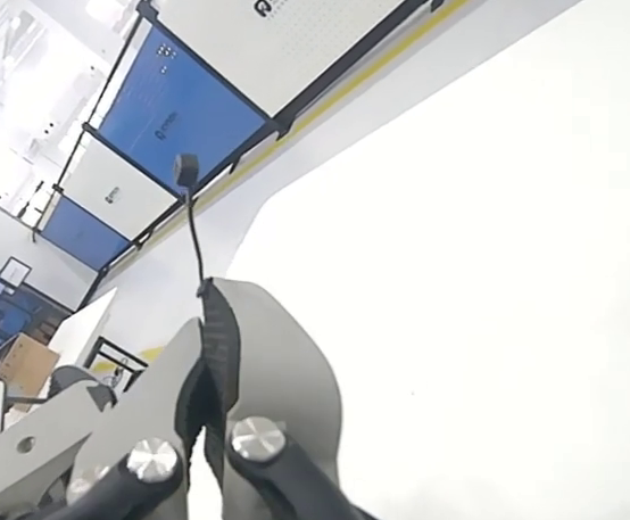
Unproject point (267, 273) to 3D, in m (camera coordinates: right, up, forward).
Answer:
(-0.059, -0.020, 0.573)

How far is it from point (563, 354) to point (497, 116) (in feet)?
0.731

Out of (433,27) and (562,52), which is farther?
(433,27)

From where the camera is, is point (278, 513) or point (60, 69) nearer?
point (278, 513)

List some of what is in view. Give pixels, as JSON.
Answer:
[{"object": "thin black zip tie", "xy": [197, 232]}]

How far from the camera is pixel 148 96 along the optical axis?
351.6 cm

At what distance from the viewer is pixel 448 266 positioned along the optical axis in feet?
1.144

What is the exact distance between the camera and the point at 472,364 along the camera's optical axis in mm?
283

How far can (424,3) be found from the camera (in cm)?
265.0

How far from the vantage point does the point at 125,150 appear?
156.73 inches

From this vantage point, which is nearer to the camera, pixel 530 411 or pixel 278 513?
pixel 278 513

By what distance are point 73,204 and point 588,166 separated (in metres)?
4.879

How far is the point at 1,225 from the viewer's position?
4230 mm

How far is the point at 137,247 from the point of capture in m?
4.887

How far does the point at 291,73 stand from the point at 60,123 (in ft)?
11.940

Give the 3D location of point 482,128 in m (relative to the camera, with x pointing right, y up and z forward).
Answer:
(0.122, 0.096, 0.419)

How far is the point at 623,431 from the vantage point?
209 millimetres

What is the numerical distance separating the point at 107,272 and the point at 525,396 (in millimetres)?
5326
